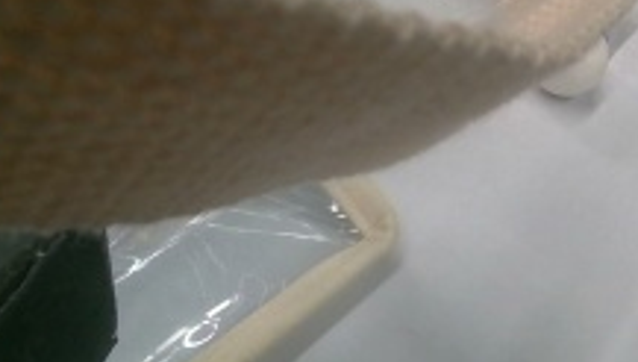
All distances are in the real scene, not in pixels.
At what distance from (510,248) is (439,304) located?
2.9 cm

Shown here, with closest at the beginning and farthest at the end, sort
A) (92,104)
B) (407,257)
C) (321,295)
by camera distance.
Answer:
(92,104) → (321,295) → (407,257)

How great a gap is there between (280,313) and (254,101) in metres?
0.11

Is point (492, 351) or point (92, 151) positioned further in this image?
point (492, 351)

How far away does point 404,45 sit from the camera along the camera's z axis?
0.04 metres

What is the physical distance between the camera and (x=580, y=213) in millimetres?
187

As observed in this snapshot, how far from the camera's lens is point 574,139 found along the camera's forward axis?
0.682 feet

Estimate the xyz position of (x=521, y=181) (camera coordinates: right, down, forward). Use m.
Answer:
(0.062, 0.000, 0.193)

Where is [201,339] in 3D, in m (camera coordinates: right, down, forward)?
(-0.027, 0.036, 0.147)

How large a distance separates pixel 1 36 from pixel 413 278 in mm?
147

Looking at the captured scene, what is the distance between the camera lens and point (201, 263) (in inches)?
6.34

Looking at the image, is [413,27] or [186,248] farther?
[186,248]

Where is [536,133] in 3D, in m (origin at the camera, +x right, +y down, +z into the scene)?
(0.072, -0.016, 0.208)

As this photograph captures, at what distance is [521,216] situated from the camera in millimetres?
185

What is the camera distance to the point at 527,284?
16.9 centimetres

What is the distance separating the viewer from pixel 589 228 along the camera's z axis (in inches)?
7.23

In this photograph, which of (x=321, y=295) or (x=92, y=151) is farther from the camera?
(x=321, y=295)

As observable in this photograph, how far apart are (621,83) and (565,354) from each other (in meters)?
0.12

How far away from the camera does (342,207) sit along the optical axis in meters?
0.17

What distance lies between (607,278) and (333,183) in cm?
8.0

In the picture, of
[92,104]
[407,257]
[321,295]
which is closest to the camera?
[92,104]

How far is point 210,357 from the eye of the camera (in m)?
0.14

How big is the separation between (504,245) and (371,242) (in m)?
0.04
